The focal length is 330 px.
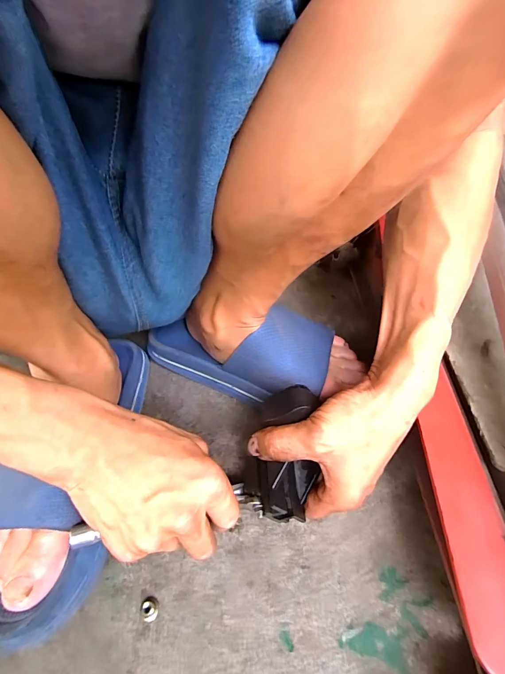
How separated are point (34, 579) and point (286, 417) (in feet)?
0.68

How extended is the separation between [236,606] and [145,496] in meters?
0.12

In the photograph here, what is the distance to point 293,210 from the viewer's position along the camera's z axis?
0.16 meters

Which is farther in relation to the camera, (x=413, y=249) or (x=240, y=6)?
(x=413, y=249)

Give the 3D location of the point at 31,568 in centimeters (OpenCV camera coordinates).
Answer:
(-15.4, 16.1, 22.8)

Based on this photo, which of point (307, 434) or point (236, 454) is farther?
point (236, 454)

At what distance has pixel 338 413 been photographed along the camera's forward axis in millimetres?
236

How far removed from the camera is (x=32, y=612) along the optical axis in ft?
0.72

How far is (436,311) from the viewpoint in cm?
24.3

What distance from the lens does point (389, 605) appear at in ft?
0.80

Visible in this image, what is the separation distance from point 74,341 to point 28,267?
3.98 inches

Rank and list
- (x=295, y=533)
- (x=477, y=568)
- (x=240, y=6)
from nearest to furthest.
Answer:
(x=240, y=6), (x=477, y=568), (x=295, y=533)

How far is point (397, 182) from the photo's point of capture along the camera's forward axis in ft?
0.53

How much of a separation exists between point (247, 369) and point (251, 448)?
9.3 centimetres

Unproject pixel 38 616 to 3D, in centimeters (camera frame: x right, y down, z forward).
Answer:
(-14.0, 18.3, 21.5)

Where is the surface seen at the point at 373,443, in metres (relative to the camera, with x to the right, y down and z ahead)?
(0.086, 0.076, 0.233)

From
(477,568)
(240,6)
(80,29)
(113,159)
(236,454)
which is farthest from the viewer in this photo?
(236,454)

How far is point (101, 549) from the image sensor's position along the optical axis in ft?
0.83

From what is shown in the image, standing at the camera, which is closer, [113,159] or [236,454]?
[113,159]

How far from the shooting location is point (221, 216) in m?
0.18

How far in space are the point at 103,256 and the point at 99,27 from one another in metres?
0.13

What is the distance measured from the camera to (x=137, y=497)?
0.20 m

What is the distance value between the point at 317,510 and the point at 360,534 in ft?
0.18
